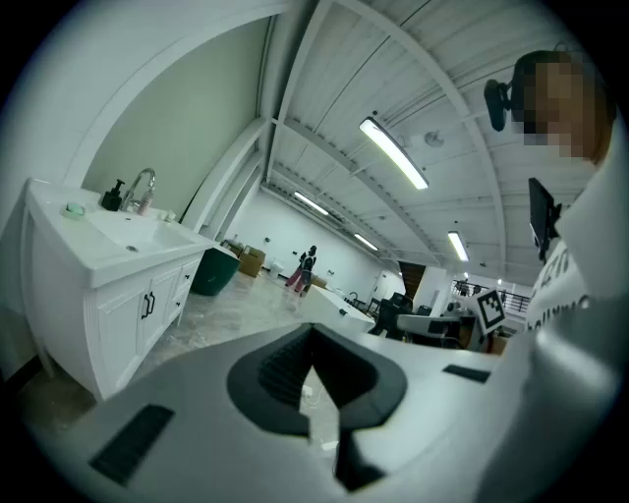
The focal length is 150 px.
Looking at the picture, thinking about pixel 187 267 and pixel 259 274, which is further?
pixel 259 274

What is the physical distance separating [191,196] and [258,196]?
3.119 metres

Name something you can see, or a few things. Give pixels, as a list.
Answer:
- vanity (118, 286)

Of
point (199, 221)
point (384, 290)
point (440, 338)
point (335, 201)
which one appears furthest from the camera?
point (384, 290)

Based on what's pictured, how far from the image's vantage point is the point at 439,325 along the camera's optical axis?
0.576ft

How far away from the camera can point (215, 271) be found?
4.883 feet

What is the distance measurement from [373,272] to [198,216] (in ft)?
17.086

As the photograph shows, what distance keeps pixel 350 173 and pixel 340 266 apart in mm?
3184

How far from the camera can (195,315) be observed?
45.41 inches

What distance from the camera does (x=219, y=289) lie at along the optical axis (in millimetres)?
1700

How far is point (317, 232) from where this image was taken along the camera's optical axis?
4.843m

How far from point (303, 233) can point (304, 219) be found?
45.0cm

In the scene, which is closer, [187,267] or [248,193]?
[187,267]

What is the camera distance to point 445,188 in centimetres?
171.0

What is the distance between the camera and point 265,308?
7.214 feet

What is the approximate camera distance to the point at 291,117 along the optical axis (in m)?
1.862

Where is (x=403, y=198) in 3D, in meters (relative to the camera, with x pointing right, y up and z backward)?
(1.752, 1.018, -2.515)

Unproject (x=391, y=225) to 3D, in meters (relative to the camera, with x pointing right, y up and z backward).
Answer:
(2.137, 0.708, -3.701)
